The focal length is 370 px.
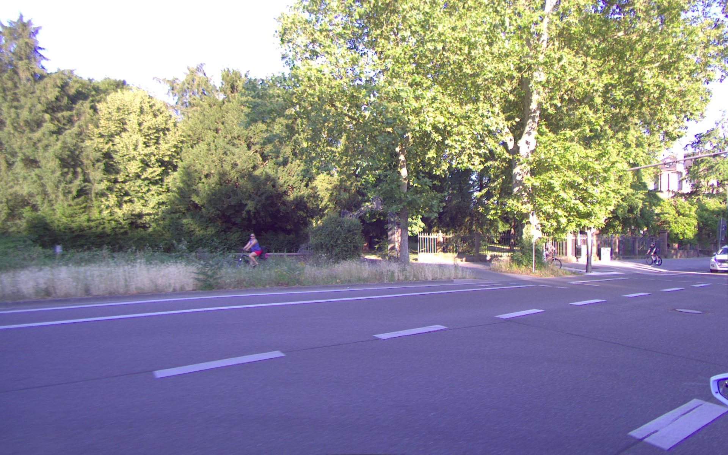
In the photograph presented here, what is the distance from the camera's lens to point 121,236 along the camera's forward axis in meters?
25.8

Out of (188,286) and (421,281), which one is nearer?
(188,286)

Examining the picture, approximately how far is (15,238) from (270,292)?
891 inches

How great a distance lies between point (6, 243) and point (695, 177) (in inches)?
3287

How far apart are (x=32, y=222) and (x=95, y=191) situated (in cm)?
455

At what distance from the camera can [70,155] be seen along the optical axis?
24.8m

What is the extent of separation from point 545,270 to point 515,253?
1864 mm

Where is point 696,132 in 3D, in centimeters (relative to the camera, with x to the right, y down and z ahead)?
(5533, -1568, 6265)

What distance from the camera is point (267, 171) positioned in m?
27.6

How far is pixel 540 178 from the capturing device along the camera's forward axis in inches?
703

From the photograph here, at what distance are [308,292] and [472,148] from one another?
798 centimetres

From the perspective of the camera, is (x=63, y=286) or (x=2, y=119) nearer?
(x=63, y=286)

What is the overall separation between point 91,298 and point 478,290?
10061 mm

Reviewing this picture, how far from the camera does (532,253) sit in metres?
19.5

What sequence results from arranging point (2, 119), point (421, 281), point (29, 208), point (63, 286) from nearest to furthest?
point (63, 286)
point (421, 281)
point (29, 208)
point (2, 119)

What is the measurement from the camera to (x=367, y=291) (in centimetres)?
1081

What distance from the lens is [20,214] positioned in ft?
78.1

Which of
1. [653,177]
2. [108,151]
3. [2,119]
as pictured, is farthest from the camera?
[653,177]

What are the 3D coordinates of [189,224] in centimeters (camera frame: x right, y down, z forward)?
(-1308, -39, 2750)

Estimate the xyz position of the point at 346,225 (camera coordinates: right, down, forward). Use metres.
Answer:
(-1.33, -0.27, 24.17)

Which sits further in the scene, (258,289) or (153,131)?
(153,131)

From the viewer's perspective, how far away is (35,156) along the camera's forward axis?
23.4 metres

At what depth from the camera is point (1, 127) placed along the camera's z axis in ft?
85.3
